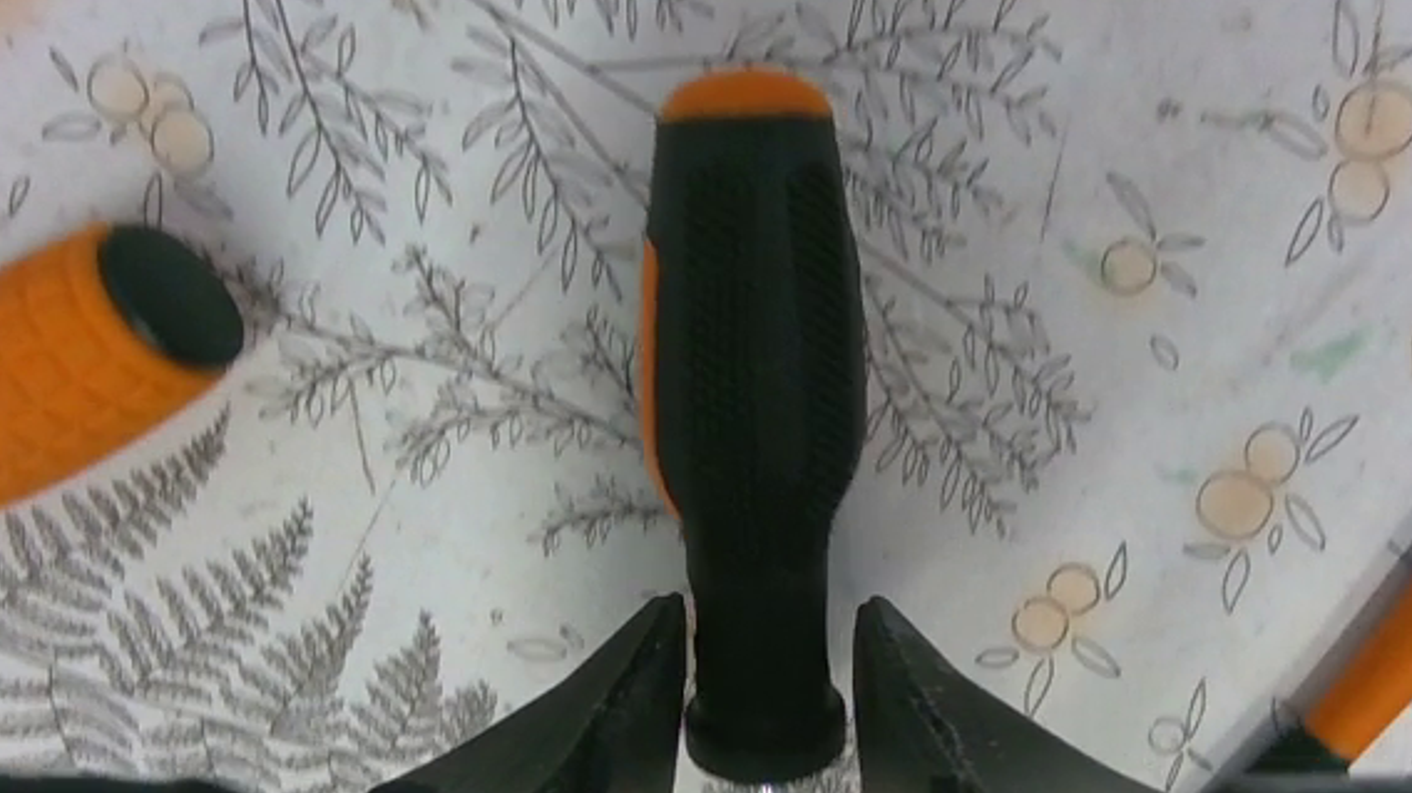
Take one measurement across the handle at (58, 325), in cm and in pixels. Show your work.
Physical size ~ 2.6 cm
Edges: (25, 259), (118, 446)
Apparent size = sqrt((118 - 25)**2 + (446 - 259)**2) = 209 px
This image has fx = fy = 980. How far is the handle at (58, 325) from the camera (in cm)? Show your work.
Depth = focal length * physical size / apparent size = 980 * 2.6 / 209 = 12.2 cm
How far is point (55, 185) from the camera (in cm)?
13.9
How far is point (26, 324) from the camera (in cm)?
11.9
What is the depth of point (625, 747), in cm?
9.9
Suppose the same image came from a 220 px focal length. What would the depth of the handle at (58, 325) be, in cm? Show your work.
Depth = focal length * physical size / apparent size = 220 * 2.6 / 209 = 2.7 cm
